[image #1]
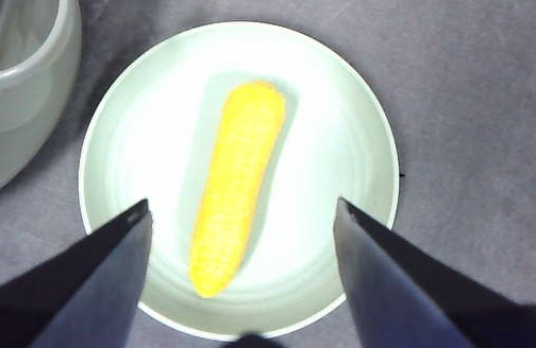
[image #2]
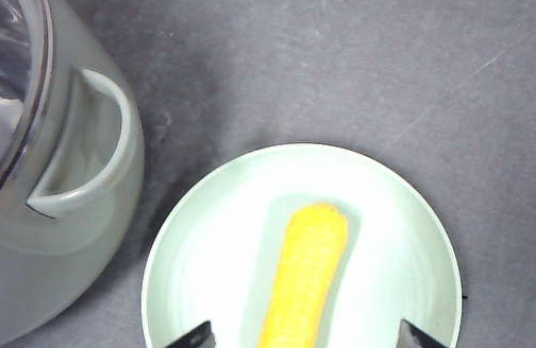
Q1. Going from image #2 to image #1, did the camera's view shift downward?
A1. yes

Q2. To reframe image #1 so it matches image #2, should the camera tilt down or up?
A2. up

